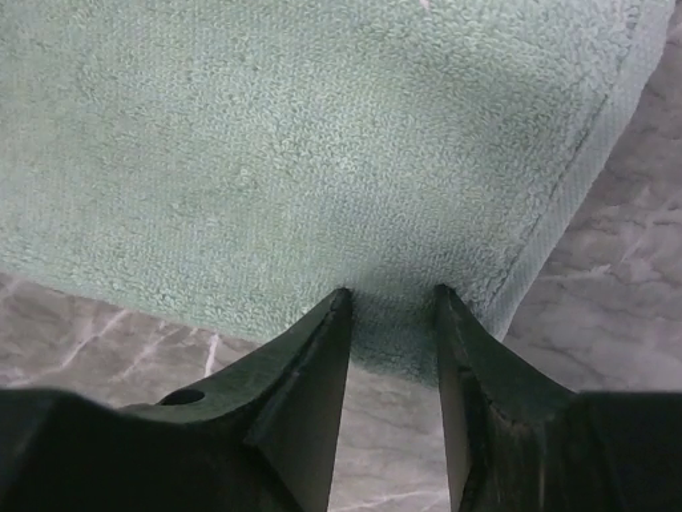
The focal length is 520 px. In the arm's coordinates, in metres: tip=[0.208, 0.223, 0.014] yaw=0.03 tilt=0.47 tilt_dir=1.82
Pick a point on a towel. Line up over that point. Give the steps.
Towel: at (238, 120)
Where the gripper would land: (393, 298)
Offset right in the picture ≈ -0.040 m
Offset up in the picture ≈ 0.050 m
Picture right, in the arm's axes = (cos(yaw), sin(yaw)) = (cos(0.03), sin(0.03)) = (1.000, 0.030)
Picture up, in the arm's axes = (-sin(yaw), cos(yaw)) = (-0.030, 1.000)
Move = offset right · picture right + offset up · picture up = -0.040 · (1.000, 0.030) + 0.050 · (-0.030, 1.000) = (-0.042, 0.049) m
Target = tip + move = (0.208, 0.223) + (-0.042, 0.049) = (0.166, 0.272) m
Distance to move = √((-0.042)² + 0.049²) = 0.065 m
Lined up to begin with (within 0.02 m)? 0.065 ≥ 0.02, so no
